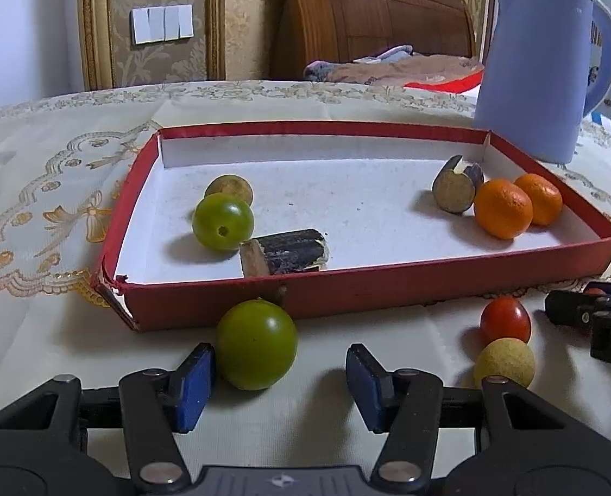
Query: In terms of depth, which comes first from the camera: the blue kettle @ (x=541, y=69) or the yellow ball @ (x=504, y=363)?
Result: the yellow ball
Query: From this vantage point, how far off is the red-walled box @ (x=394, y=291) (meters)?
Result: about 0.188 meters
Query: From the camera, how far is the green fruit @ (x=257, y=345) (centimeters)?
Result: about 14.1 centimeters
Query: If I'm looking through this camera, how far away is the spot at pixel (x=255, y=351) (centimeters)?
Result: about 14.1 centimeters
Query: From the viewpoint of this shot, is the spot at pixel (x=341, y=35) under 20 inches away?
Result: no
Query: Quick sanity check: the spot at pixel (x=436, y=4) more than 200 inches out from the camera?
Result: no
